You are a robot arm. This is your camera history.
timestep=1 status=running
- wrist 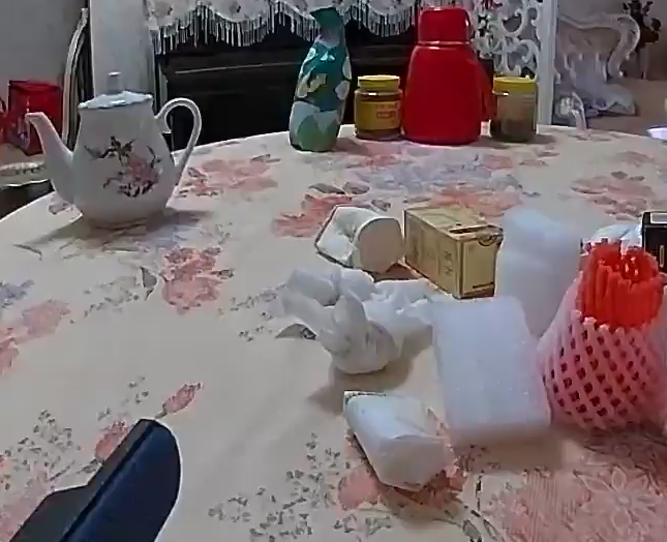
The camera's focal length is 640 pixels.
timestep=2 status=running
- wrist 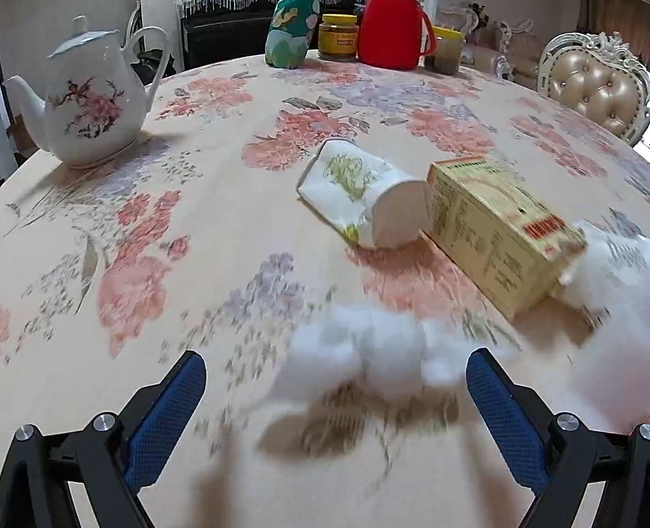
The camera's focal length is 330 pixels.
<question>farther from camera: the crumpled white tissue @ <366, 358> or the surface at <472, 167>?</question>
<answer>the surface at <472, 167></answer>
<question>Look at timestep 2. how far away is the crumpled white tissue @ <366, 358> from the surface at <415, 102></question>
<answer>about 427 millimetres</answer>
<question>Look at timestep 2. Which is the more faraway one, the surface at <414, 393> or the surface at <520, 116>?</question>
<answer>the surface at <520, 116></answer>
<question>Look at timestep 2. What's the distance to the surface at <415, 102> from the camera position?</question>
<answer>about 426 millimetres</answer>
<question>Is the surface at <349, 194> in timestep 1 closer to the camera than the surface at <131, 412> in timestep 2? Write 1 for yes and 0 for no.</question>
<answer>0</answer>
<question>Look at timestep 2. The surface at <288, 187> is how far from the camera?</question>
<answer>about 248 millimetres</answer>
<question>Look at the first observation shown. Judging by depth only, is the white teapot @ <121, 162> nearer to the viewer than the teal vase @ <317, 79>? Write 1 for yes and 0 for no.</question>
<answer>1</answer>
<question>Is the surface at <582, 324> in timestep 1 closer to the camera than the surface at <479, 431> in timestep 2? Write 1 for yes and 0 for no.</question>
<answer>0</answer>
